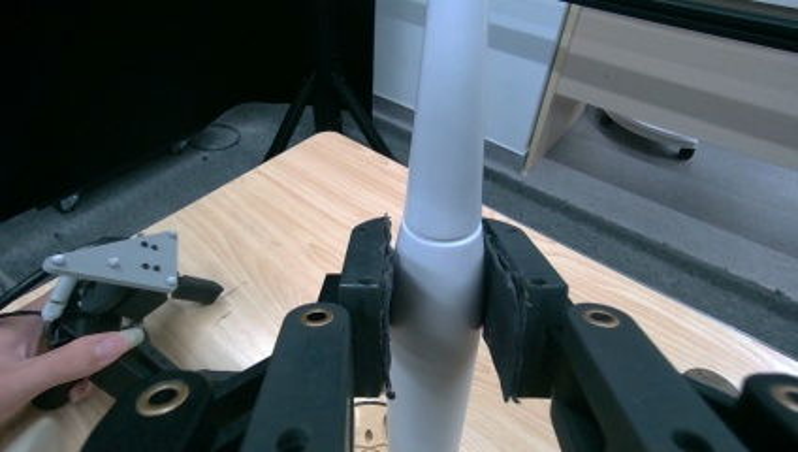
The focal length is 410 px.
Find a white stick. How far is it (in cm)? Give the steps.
Pixel: (435, 309)
Endpoints: (401, 224), (480, 227)
Apparent size = √((480 - 401)² + (227 - 224)²) = 79 px
True size ≈ 1.7 cm
Depth = focal length × true size / apparent size = 410 × 1.7 / 79 = 8.8 cm
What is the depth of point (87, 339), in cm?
25.5
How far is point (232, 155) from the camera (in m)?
1.567
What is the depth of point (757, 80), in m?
0.983
